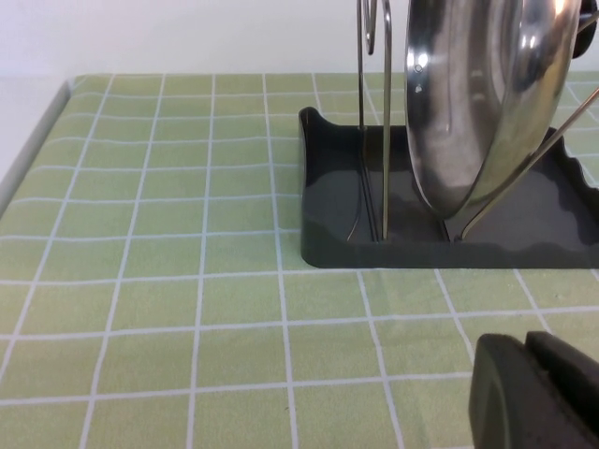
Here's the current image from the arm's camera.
From the look of it, the dark grey tray near (332, 201) is 18.1 in from the camera.
Between the dark grey tray near (332, 201) and point (317, 174), the distance is 1.6 in.
As the crow flies, point (228, 360) to point (547, 363) is 10.0 in.
From the lens, point (228, 360) is about 13.0 in away.
